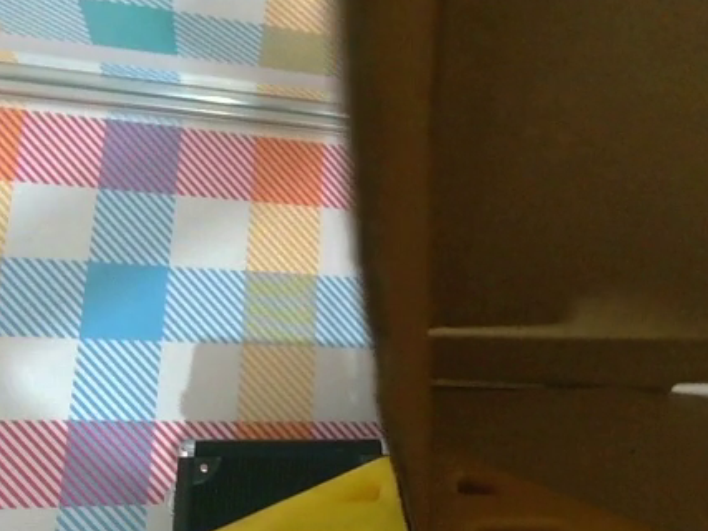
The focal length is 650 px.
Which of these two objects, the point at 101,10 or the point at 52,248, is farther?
the point at 52,248

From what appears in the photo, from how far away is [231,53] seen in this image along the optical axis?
726 millimetres

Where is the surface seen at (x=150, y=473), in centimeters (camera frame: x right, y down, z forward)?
(-22.0, 22.6, 73.2)

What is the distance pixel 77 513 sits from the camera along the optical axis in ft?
2.332

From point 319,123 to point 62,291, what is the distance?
360 millimetres

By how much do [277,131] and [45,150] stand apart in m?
0.270

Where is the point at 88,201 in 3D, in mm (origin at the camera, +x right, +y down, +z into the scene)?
(-307, -75, 781)

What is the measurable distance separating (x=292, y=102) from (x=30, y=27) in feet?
0.958

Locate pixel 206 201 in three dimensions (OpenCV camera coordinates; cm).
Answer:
(-17.8, -7.8, 80.7)

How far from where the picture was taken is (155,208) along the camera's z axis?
2.602 ft

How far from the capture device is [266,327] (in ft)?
2.586

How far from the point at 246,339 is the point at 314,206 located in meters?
0.185

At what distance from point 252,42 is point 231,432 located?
43.2 cm

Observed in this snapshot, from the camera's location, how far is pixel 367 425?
2.574ft

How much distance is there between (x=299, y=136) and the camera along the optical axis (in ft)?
2.776

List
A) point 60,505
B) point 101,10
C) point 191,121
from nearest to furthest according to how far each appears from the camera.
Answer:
point 101,10 < point 60,505 < point 191,121

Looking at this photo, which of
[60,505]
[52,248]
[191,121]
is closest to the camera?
[60,505]

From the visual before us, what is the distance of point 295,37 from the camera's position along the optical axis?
688mm

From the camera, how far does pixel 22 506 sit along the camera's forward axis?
0.703m

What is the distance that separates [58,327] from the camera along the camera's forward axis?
746 mm

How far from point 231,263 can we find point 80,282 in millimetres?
167

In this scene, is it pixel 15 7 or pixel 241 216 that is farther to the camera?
pixel 241 216

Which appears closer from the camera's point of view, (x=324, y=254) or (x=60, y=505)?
(x=60, y=505)
